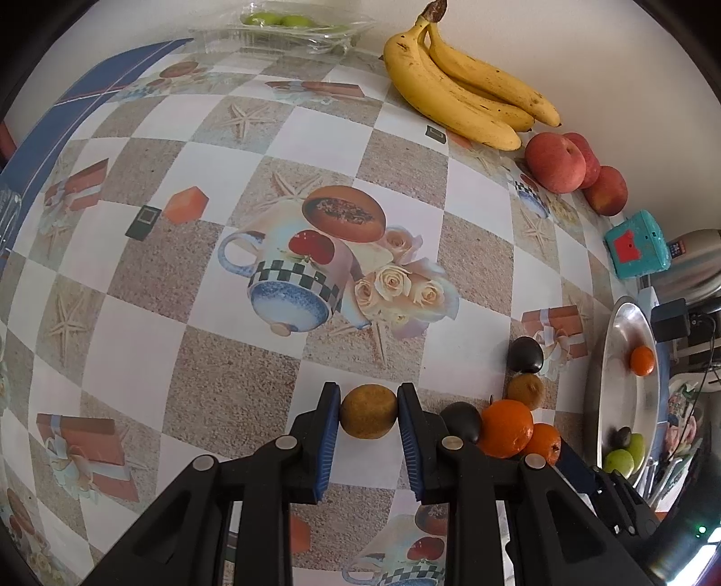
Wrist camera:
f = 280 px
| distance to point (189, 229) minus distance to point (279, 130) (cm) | -2.9 |
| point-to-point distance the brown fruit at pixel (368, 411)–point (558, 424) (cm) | 17.9 |
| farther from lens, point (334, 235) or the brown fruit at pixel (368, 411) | point (334, 235) |
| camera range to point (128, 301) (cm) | 11.7 |
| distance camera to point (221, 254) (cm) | 13.9 |
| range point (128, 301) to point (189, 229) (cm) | 5.7 |
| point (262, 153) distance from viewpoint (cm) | 15.8 |
